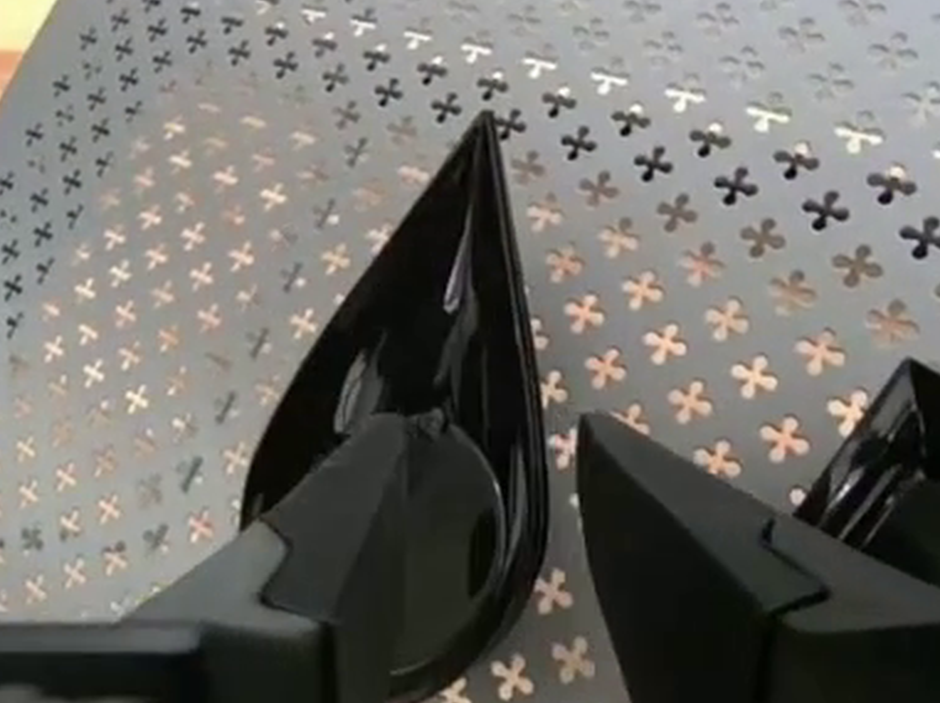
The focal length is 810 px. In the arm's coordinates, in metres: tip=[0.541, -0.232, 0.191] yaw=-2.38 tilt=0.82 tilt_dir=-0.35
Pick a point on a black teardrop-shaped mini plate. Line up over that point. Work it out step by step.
Black teardrop-shaped mini plate: pixel (423, 351)
Going straight down, the gripper lands at: (554, 479)
Gap right in the image ≈ -0.020 m
Gap up in the image ≈ 0.021 m
Image right, in the arm's axes = (cos(yaw), sin(yaw)) = (cos(-2.38), sin(-2.38)) = (-0.724, -0.690)
Image up, in the arm's axes = (-sin(yaw), cos(yaw)) = (0.690, -0.724)
Move = gap right × image right + gap up × image up = -0.020 × (-0.724, -0.690) + 0.021 × (0.690, -0.724) = (0.029, -0.001) m
Target = tip + move = (0.541, -0.232) + (0.029, -0.001) = (0.570, -0.233) m
Distance to move = √(0.029² + (-0.001)²) = 0.029 m
Already lined up (within 0.02 m)? 0.029 ≥ 0.02, so no
